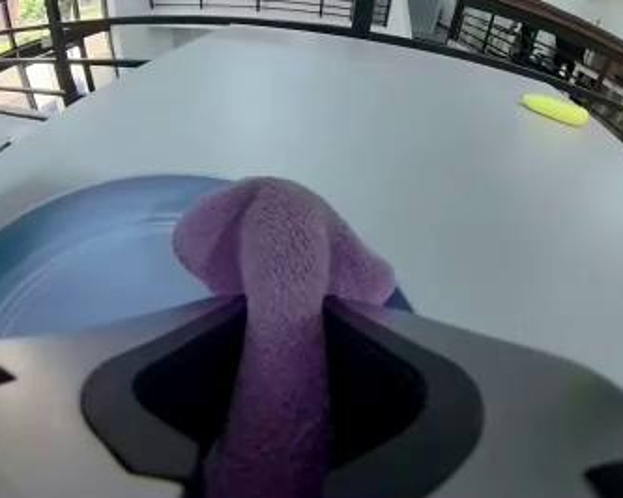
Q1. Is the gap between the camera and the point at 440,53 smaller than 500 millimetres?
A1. No.

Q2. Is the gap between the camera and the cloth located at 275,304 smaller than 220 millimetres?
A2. Yes.

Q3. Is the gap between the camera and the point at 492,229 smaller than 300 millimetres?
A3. Yes.

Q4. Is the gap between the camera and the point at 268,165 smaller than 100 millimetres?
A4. No.

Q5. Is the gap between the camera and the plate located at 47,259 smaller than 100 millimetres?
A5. No.

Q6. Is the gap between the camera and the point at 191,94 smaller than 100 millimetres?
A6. No.

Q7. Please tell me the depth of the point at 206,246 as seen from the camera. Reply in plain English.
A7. Estimated at 121 millimetres.

